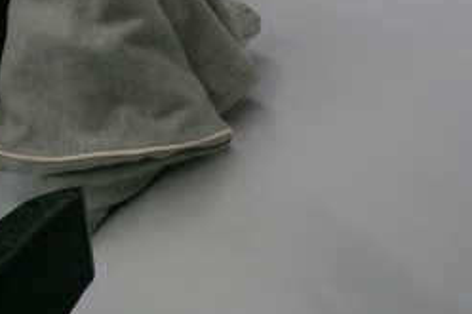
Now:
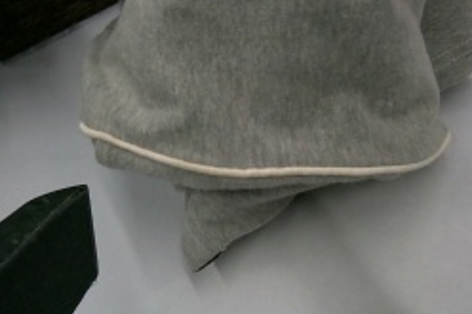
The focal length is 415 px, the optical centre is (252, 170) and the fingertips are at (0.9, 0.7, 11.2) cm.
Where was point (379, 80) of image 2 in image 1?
[141, 96]
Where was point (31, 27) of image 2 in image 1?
out of view
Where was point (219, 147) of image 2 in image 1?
[48, 146]
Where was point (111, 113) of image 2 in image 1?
out of view
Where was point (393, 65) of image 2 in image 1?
[143, 85]
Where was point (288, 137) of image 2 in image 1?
[93, 136]
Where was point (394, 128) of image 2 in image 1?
[161, 124]
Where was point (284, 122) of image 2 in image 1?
[90, 128]
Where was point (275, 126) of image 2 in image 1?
[85, 131]
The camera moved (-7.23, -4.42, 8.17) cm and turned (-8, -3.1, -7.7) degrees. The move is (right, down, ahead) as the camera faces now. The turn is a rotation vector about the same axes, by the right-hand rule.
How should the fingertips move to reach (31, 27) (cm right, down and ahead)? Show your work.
Same point in image 1: out of view, so can't triangulate
Estimated depth ≈ 28.9 cm
Right of the camera ≈ -15.5 cm
Down from the camera ≈ -10.1 cm
Offset = (right, down, depth) - fingertips = (-15.5, -10.1, 28.9) - (0.9, 0.7, 11.2) = (-16.4, -10.8, 17.7) cm
Is that point where the fingertips would close? no
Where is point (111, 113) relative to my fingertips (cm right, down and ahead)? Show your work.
Same point in image 1: out of view, so can't triangulate
Estimated depth ≈ 14.4 cm
Right of the camera = (x - centre x) * depth / focal length = (111 - 252) * 14.4 / 415 = -4.9 cm
Down from the camera = (y - centre y) * depth / focal length = (113 - 170) * 14.4 / 415 = -2.0 cm
Offset = (right, down, depth) - fingertips = (-4.9, -2.0, 14.4) - (0.9, 0.7, 11.2) = (-5.8, -2.7, 3.2) cm
Is that point where the fingertips would close? no
